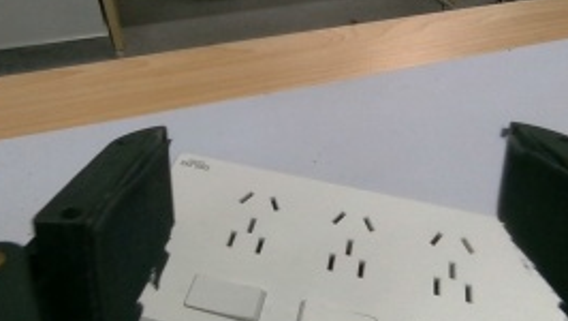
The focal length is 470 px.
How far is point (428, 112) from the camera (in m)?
0.306
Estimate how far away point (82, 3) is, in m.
1.227
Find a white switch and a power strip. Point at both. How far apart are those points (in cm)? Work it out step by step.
White switch: pixel (225, 298), depth: about 18.0 cm
Power strip: pixel (334, 283), depth: about 18.8 cm
Offset in the image plane: about 4.3 cm
Depth offset = 18.8 - 18.0 = 0.8 cm
Distance = sqrt(offset in the image plane^2 + depth offset^2) = sqrt(4.3^2 + 0.8^2) = 4.4 cm
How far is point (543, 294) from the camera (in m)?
0.189
